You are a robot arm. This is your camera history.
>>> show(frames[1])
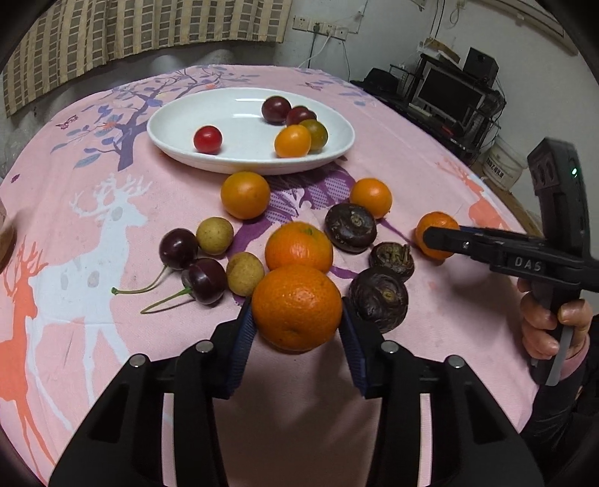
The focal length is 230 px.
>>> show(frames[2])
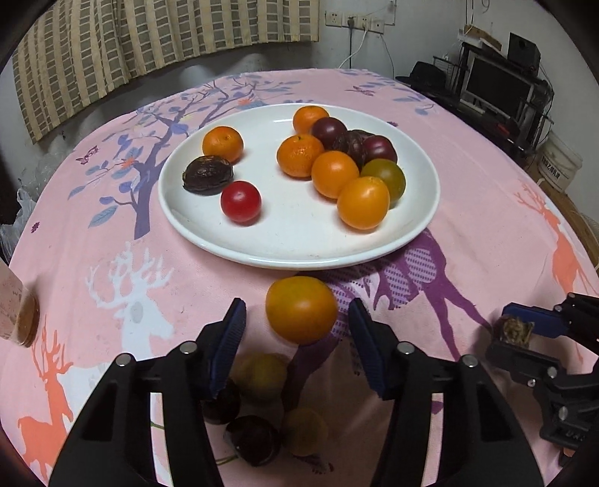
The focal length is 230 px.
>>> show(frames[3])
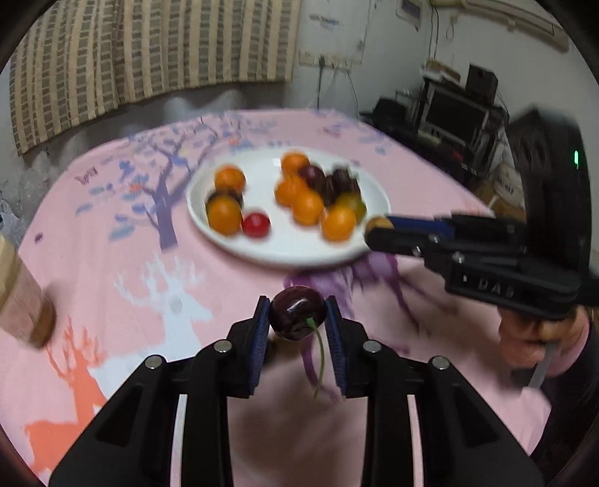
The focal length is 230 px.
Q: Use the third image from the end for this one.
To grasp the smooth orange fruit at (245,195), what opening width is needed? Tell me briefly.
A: 37 mm
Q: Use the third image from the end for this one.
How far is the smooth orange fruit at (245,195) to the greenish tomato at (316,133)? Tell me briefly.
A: Somewhere around 124 mm.
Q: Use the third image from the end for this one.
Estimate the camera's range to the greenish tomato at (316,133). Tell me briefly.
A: It's roughly 228 mm from the lens.
